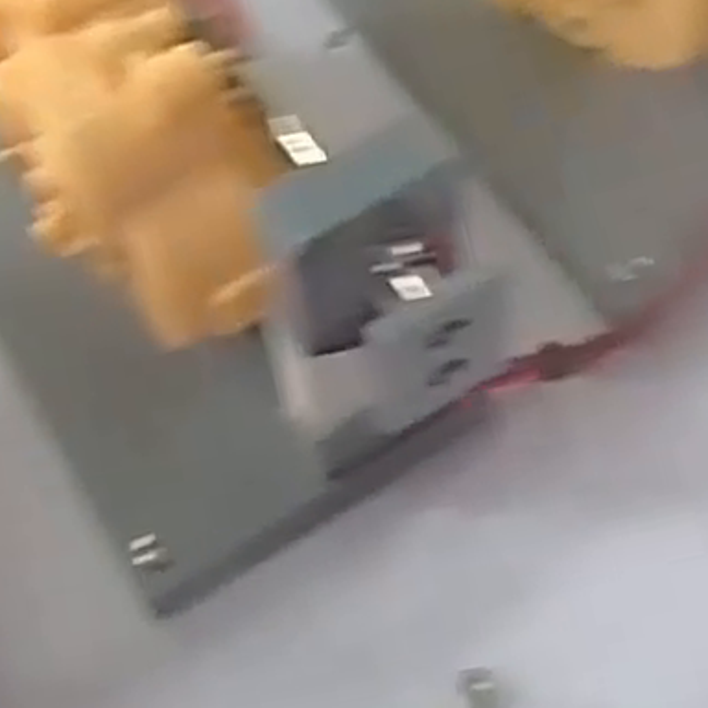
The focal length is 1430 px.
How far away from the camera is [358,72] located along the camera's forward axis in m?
0.295

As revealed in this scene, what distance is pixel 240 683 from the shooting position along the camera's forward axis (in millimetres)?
237

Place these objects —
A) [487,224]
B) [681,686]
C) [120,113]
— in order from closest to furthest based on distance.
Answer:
1. [120,113]
2. [681,686]
3. [487,224]

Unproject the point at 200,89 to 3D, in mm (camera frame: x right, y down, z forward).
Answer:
(-21, -37, 195)

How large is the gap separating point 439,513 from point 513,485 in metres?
0.014

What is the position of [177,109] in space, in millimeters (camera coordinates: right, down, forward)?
(-24, -34, 194)

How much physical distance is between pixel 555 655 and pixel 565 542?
0.019 meters

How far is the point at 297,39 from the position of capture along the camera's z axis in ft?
0.972

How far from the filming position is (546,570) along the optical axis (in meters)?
0.241

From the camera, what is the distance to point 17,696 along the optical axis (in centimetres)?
23.8

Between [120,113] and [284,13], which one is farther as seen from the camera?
[284,13]

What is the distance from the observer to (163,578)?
235 mm

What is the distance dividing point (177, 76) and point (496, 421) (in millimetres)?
93

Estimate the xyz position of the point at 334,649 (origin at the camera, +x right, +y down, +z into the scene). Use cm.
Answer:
(-0.3, 4.8, 23.7)

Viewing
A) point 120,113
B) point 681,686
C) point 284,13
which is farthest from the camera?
point 284,13

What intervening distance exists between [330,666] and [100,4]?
0.366 feet

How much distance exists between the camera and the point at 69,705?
23.8cm

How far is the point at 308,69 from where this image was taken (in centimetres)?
29.3

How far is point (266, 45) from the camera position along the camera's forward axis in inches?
11.56

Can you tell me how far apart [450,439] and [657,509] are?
37mm

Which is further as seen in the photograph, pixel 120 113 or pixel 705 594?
pixel 705 594

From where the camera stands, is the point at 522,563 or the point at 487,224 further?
the point at 487,224

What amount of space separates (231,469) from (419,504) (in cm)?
3.4
